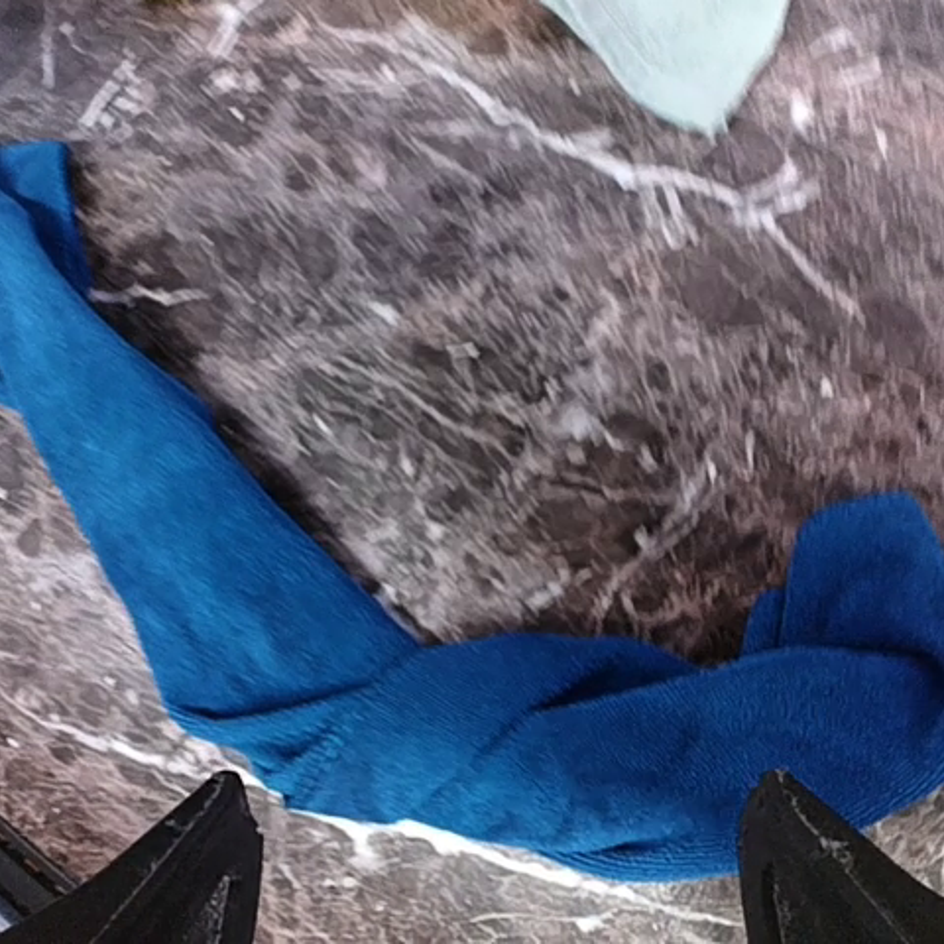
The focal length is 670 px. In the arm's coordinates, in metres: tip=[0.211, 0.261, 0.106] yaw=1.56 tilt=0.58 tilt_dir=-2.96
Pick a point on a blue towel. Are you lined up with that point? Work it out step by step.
Blue towel: pixel (604, 756)
Spot straight below the gripper: (533, 719)
Offset right in the image ≈ 0.017 m
Offset up in the image ≈ -0.008 m
Image right, in the arm's axes = (cos(yaw), sin(yaw)) = (cos(1.56), sin(1.56)) = (0.011, 1.000)
Image up, in the arm's axes = (-sin(yaw), cos(yaw)) = (-1.000, 0.011)
Move = offset right × image right + offset up × image up = 0.017 × (0.011, 1.000) + (-0.008) × (-1.000, 0.011) = (0.008, 0.017) m
Goal = tip + move = (0.211, 0.261) + (0.008, 0.017) = (0.219, 0.278) m
Length of the move = √(0.008² + 0.017²) = 0.019 m
Lined up (within 0.02 m)? 0.019 < 0.02, so yes
